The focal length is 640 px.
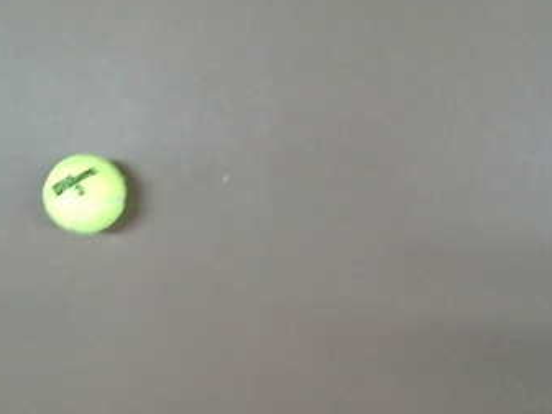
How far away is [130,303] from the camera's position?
0.60 meters

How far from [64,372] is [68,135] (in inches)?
8.89

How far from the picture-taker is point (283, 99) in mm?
585

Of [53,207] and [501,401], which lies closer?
[53,207]

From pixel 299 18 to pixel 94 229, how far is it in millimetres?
261

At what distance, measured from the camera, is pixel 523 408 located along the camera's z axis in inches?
23.08

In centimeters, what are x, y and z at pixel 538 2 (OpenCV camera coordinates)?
(23.2, -18.1, 56.9)

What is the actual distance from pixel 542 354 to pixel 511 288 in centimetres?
6.9

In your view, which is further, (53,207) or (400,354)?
(400,354)

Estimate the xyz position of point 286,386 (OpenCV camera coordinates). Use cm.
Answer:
(1.0, 17.1, 59.6)

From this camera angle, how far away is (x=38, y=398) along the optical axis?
0.61m

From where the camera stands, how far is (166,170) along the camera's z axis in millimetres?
593

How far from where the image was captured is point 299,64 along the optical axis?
1.910 ft

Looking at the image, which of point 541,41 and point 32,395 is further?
point 32,395

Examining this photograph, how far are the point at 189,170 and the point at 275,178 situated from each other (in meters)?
0.08

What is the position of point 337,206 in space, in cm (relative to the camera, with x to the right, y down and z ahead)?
(5.6, 0.0, 58.6)

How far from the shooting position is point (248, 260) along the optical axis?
59.2 centimetres

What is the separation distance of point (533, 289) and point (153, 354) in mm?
359

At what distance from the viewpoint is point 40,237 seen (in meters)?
0.60

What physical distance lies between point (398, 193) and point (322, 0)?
0.19 metres

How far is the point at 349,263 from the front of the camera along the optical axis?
0.59m
